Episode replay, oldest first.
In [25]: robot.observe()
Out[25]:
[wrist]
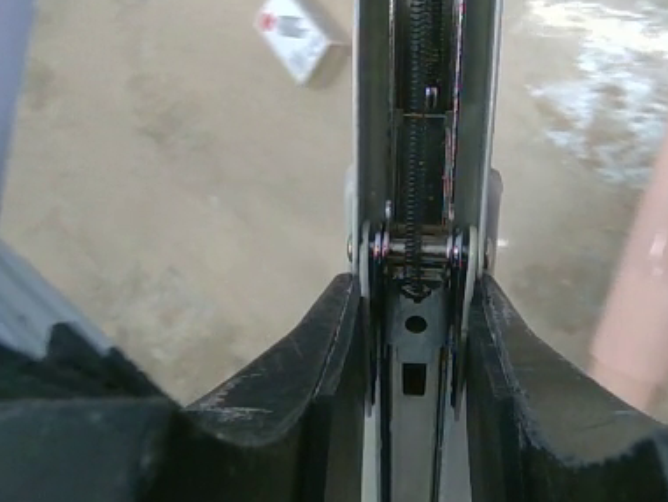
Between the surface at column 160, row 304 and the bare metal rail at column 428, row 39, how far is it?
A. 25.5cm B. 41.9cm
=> B
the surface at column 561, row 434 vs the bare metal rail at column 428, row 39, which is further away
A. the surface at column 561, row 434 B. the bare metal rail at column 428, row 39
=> B
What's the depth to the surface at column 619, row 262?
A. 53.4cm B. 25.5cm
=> B
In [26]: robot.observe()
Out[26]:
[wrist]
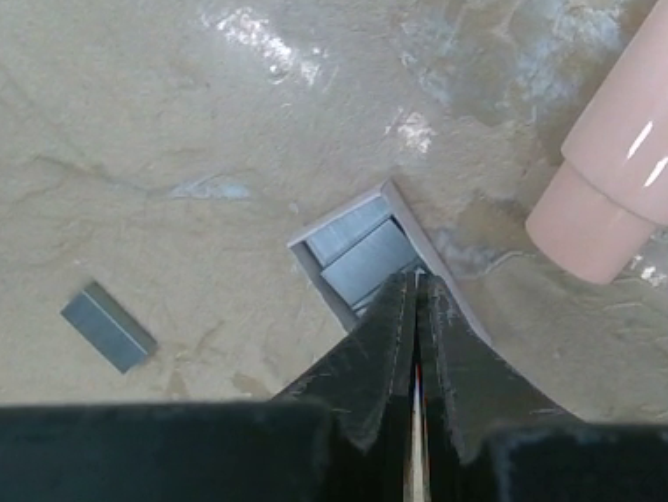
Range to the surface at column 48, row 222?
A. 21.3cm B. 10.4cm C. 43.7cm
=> A
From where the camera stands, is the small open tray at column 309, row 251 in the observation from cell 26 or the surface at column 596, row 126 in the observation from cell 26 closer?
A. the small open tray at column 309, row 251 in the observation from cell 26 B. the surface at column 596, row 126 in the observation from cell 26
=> B
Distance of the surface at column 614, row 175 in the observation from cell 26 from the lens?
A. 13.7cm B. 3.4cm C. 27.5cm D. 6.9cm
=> A
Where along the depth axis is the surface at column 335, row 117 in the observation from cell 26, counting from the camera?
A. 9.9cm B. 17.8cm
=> B
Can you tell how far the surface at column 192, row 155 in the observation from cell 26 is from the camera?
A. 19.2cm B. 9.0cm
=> A
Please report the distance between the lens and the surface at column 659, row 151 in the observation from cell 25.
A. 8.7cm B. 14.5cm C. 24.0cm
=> C
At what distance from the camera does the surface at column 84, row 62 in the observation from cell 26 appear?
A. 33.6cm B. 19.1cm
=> B
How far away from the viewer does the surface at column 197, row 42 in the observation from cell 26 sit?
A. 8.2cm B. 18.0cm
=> B
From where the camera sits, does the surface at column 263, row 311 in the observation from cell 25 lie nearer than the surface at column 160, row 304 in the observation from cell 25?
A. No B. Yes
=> B
